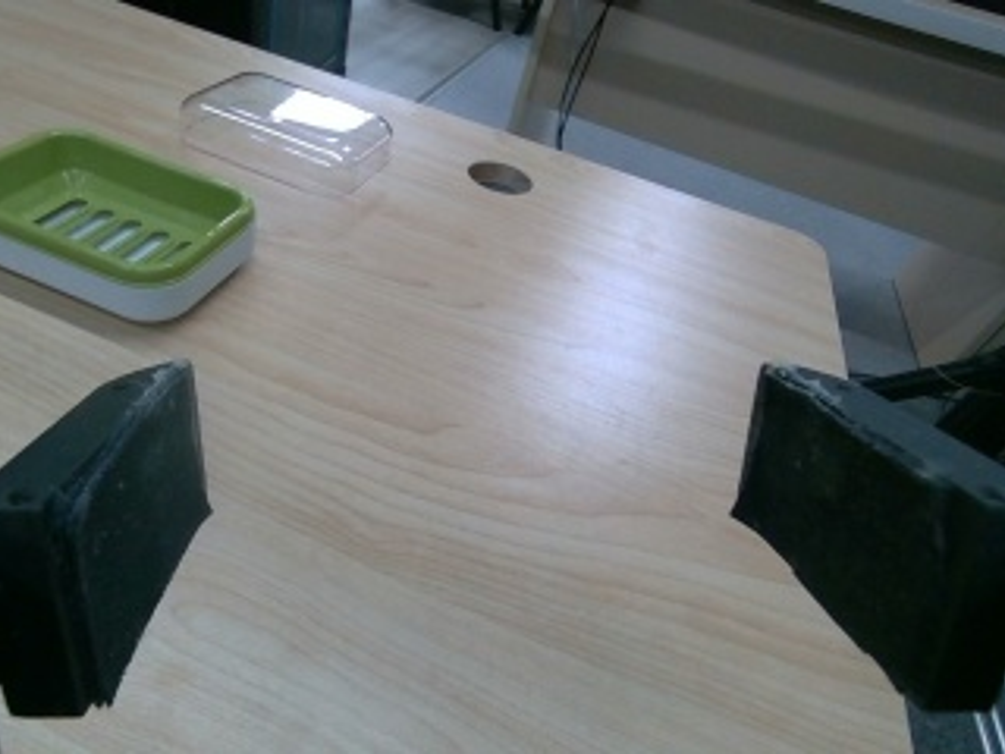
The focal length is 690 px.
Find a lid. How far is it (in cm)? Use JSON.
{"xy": [281, 130], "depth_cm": 44.1}
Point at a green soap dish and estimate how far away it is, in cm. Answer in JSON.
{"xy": [114, 227], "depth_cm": 35.7}
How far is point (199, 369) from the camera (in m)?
0.306
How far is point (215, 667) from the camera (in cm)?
21.3
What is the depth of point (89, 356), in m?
0.300
